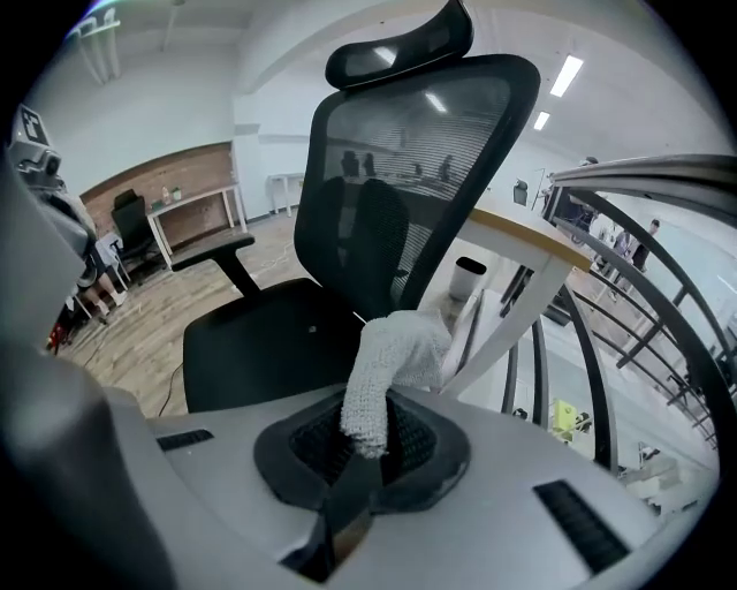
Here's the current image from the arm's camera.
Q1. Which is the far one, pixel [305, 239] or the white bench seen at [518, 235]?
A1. Pixel [305, 239] is more distant.

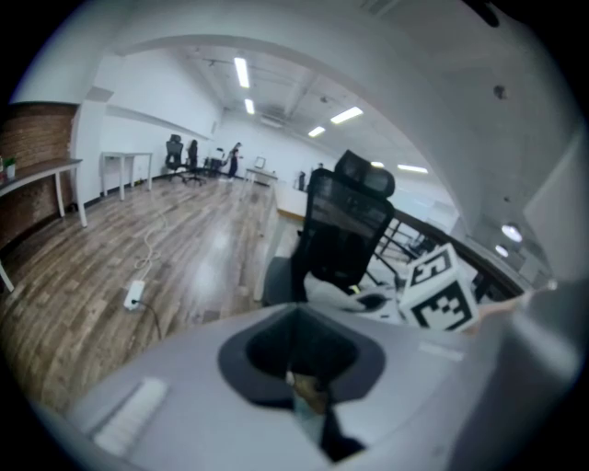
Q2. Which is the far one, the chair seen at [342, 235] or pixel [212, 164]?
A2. Pixel [212, 164] is more distant.

